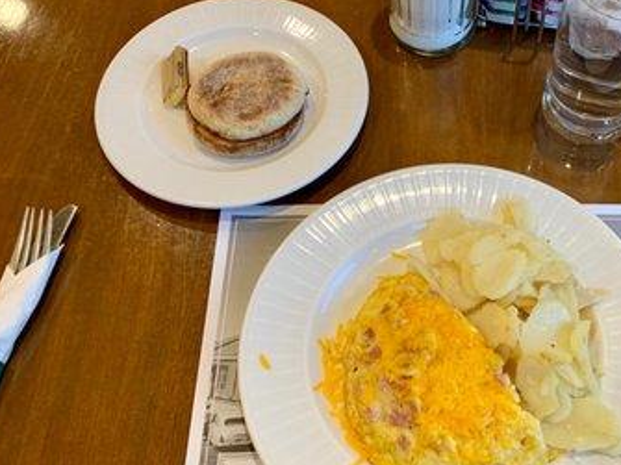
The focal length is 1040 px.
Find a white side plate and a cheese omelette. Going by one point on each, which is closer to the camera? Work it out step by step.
White side plate: at (206, 41), depth ≈ 76.8 cm
Cheese omelette: at (429, 395), depth ≈ 59.0 cm
Comparison: 59.0 < 76.8
Answer: cheese omelette
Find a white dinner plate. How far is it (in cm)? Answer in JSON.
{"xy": [336, 295], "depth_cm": 65.2}
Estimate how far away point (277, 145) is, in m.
0.708
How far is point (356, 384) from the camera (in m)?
0.606
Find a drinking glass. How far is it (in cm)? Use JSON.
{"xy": [610, 32], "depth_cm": 67.5}
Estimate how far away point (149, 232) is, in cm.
68.9
